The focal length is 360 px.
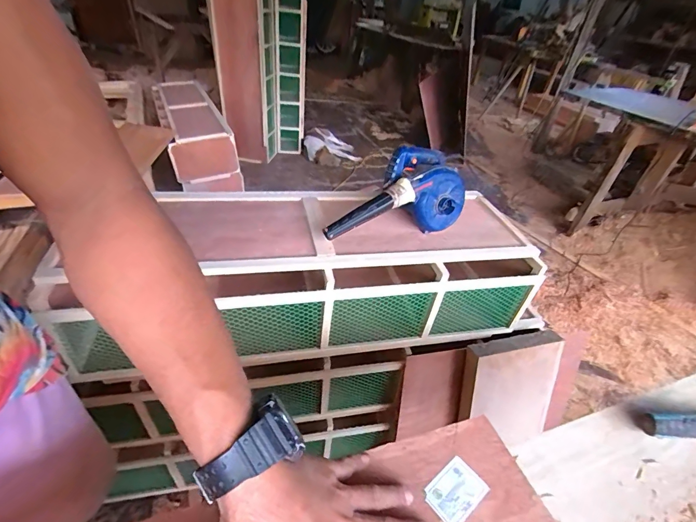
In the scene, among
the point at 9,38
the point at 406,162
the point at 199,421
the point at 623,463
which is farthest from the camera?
the point at 406,162

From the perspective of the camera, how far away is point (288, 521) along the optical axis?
0.248 meters

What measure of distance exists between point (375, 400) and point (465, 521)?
2.382ft

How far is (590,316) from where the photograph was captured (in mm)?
2030

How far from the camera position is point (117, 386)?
2.556 feet

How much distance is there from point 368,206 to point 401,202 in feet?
0.292

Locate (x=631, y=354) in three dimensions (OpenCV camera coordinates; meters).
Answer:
(1.429, 0.469, 1.814)

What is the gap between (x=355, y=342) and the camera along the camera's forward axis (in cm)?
88.8

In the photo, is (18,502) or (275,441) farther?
(18,502)

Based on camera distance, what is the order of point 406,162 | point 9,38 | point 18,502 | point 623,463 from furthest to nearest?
point 406,162 → point 18,502 → point 623,463 → point 9,38

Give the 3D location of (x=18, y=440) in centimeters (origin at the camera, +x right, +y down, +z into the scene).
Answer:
(-40.5, 22.2, 44.5)

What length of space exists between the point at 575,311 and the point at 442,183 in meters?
1.668

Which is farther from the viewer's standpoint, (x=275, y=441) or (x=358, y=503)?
(x=358, y=503)

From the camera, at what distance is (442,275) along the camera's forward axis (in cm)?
81.9

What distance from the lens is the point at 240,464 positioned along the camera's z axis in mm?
241

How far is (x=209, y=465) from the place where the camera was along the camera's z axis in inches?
9.54

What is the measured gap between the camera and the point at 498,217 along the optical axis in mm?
1057

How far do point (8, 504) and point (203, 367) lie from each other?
63.0 cm

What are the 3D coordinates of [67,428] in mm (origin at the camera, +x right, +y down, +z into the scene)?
(-411, 245, 529)

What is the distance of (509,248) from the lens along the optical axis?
89.7 centimetres

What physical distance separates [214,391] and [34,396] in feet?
1.144

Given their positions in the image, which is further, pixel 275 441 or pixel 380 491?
pixel 380 491

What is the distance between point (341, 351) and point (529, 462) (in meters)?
0.521
